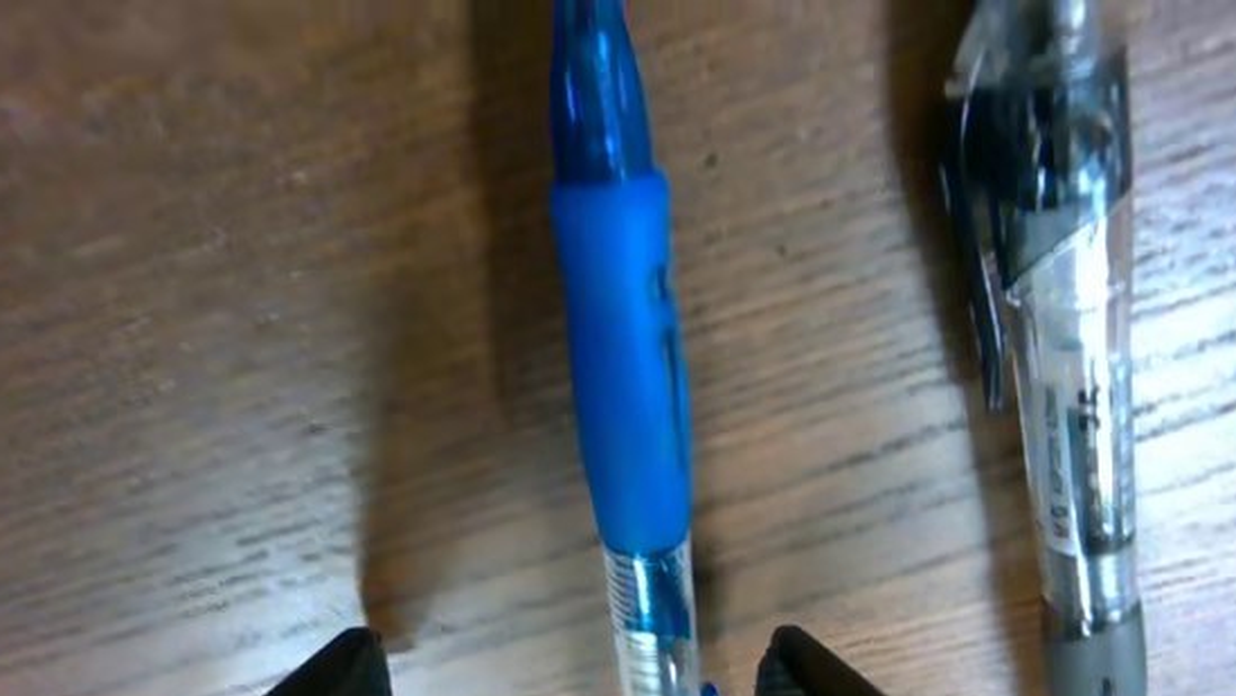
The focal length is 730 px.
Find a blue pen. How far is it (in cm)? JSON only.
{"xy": [620, 386], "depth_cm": 7.4}
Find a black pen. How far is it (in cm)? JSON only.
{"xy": [1061, 386], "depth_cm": 7.8}
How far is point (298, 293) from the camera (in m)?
0.078
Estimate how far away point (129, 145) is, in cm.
7.1
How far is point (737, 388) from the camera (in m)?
0.086
